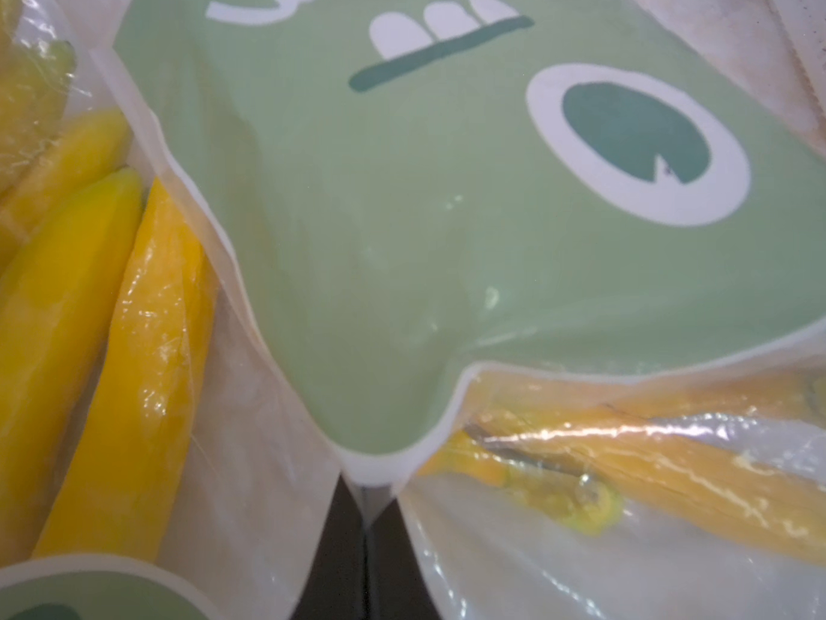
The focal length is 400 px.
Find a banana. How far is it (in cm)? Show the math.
Position in the image: (120, 486)
Edge pixels: (102, 371), (196, 402)
Size in pixels = sqrt((196 - 102)^2 + (402 - 371)^2) = 99 px
Real size ≈ 3.2 cm
Depth = focal length * real size / size in pixels = 400 * 3.2 / 99 = 12.9 cm
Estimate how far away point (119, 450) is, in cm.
12.7
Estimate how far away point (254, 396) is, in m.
0.17
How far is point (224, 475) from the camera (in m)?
0.16
